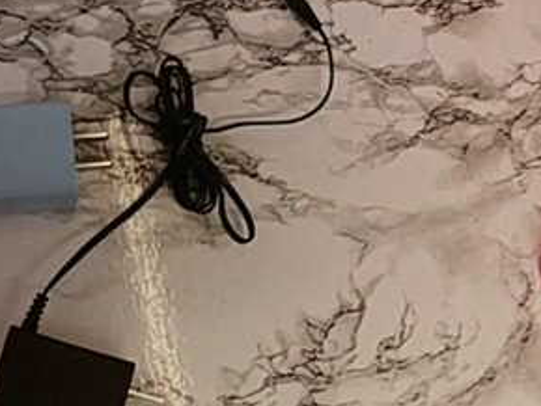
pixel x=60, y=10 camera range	0.276 m
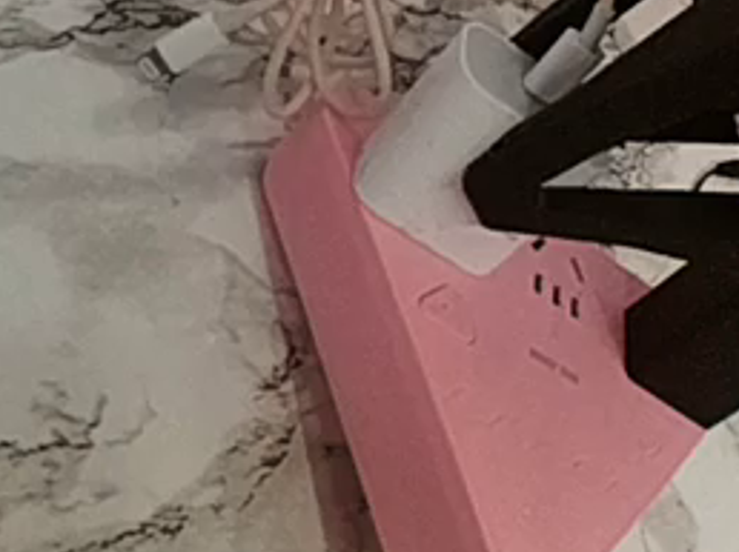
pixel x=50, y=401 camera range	0.200 m
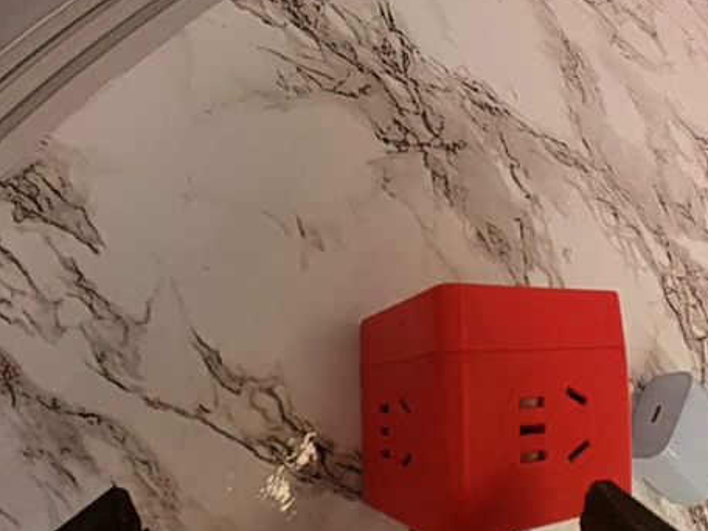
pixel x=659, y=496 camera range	0.191 m
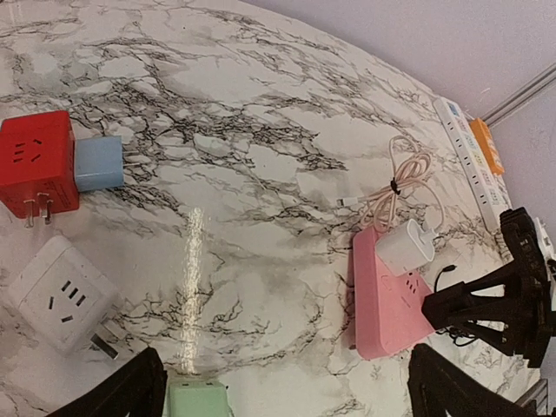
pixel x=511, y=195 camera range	0.634 m
